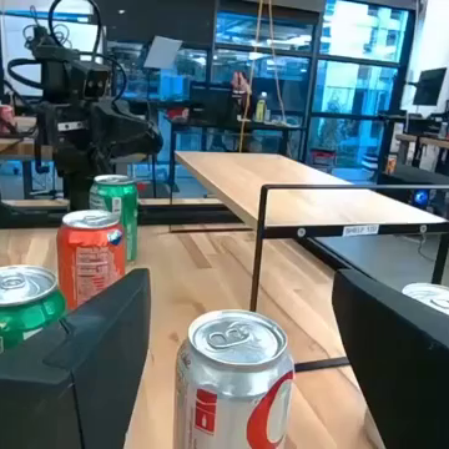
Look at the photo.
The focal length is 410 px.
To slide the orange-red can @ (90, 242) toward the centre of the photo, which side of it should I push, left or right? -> left
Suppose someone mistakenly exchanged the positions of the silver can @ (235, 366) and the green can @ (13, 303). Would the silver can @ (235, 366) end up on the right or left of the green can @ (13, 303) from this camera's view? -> left
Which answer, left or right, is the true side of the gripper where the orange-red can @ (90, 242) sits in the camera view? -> left
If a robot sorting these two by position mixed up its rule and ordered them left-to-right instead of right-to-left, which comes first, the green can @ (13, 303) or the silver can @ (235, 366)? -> the green can
